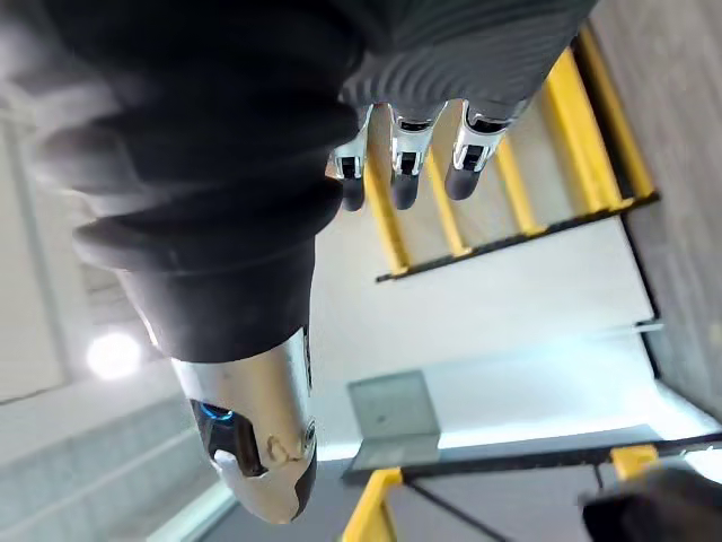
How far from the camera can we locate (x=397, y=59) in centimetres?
6.1

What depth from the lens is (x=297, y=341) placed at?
81mm

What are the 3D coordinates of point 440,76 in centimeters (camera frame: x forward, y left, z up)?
(7.1, -1.8, 4.3)

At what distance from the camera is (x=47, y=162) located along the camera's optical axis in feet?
0.151

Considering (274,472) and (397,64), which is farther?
(274,472)

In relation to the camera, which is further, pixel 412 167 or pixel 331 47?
pixel 412 167

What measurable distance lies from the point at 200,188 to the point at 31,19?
0.030 metres

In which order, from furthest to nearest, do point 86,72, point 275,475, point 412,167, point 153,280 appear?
point 412,167 > point 275,475 > point 153,280 > point 86,72

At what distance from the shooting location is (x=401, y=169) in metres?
0.179

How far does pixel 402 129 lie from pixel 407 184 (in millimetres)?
67

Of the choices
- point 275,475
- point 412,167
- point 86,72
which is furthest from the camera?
point 412,167

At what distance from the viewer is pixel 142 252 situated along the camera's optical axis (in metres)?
0.053

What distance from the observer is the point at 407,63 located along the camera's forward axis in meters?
0.064

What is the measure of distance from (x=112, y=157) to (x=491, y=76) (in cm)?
7.2

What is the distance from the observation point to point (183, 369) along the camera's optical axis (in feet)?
0.249

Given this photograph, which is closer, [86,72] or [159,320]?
[86,72]

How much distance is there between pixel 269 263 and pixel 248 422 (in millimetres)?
42

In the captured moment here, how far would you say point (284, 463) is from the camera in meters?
0.121

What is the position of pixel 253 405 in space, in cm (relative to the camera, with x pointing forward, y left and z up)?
(7.9, 2.3, -2.9)

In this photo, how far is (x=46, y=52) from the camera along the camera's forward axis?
38 millimetres

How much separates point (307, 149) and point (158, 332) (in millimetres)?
50

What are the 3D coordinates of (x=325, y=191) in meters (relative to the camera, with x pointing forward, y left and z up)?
(0.062, 0.005, 0.016)
